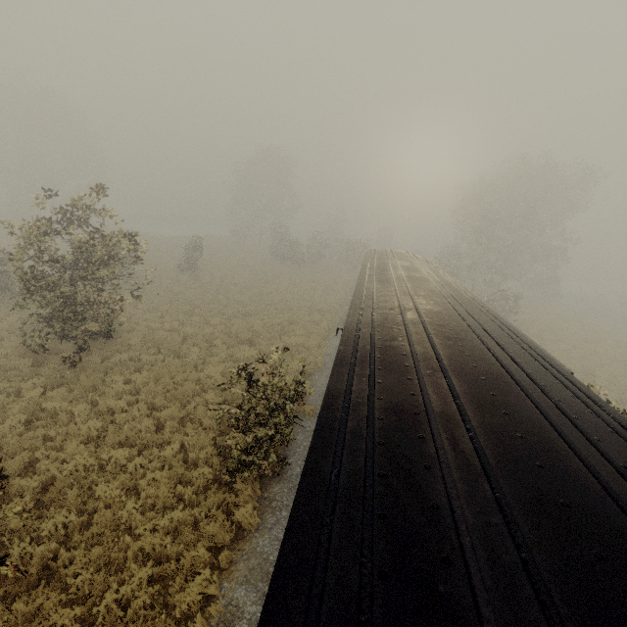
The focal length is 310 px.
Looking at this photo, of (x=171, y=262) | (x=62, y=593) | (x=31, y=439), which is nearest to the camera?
(x=62, y=593)

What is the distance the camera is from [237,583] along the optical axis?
592 cm

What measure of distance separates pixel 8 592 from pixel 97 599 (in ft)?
4.94

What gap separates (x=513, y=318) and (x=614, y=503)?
97.6ft

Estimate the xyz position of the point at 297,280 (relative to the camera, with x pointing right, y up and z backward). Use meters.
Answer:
(-1.54, 3.14, -29.95)

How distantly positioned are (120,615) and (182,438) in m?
4.43

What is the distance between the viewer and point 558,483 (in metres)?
2.21

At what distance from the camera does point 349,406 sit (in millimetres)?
3080

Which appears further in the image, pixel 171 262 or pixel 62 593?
pixel 171 262

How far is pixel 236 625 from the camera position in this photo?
5309 millimetres

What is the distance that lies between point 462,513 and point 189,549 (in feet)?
23.3

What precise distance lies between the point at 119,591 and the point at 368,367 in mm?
6710

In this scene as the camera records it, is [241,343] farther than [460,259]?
No

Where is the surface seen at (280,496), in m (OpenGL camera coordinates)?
(-0.81, -4.51, -7.74)

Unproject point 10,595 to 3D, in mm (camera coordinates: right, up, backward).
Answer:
(-5342, -4962, -5523)

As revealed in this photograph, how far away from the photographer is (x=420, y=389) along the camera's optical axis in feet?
10.8

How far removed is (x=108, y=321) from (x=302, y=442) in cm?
834

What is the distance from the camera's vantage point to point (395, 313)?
5895 mm

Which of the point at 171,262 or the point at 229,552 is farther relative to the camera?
the point at 171,262

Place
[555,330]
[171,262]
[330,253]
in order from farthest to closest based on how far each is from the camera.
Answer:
[330,253]
[171,262]
[555,330]

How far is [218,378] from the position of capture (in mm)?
12594

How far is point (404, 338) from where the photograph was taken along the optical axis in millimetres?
4719

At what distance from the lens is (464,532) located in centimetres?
180
